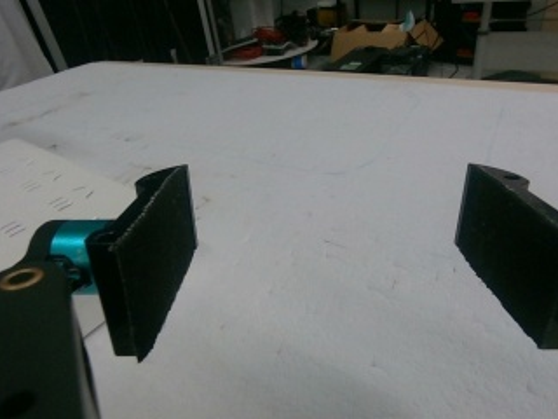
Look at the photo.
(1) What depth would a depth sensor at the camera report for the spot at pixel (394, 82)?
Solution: about 39.5 cm
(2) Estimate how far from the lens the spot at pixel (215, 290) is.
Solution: about 18.7 cm
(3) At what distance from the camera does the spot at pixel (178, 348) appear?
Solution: about 16.2 cm
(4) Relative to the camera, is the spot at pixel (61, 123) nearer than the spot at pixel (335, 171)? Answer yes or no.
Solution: no
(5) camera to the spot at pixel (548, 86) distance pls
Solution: about 33.9 cm
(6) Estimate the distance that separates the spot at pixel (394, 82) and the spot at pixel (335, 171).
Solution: about 19.0 cm
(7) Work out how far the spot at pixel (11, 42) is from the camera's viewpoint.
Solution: about 154.2 cm
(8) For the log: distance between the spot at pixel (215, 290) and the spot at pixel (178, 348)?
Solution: about 3.3 cm
